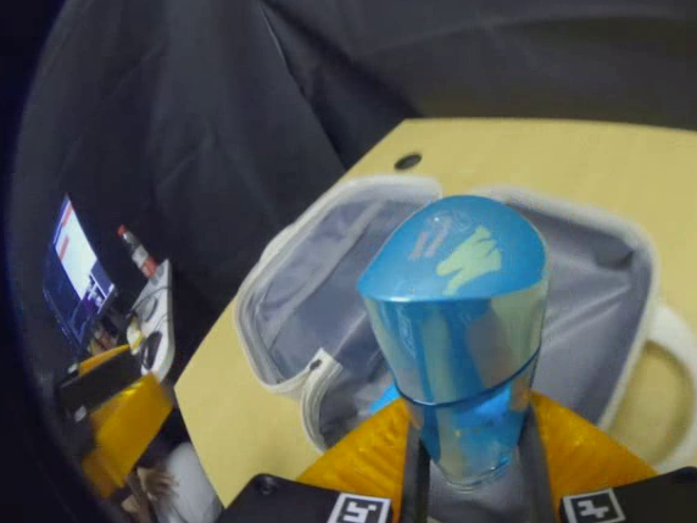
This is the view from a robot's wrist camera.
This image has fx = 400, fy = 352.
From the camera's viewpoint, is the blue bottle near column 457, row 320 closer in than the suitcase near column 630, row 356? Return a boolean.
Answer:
True
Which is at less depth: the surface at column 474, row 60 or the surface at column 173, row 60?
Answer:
surface at column 474, row 60
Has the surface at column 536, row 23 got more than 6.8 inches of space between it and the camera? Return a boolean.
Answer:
True
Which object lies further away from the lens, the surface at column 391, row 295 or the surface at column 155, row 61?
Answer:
surface at column 155, row 61
